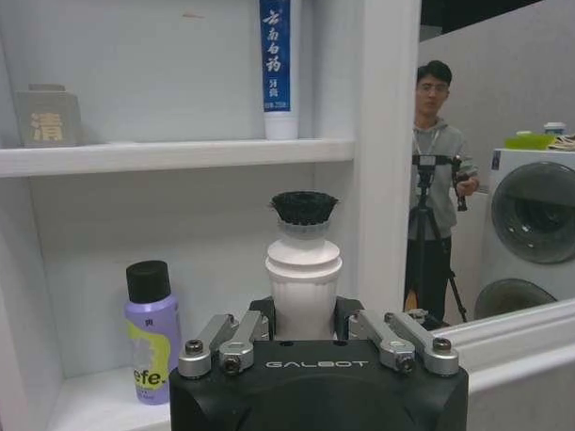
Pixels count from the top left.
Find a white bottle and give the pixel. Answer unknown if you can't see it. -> 303,276
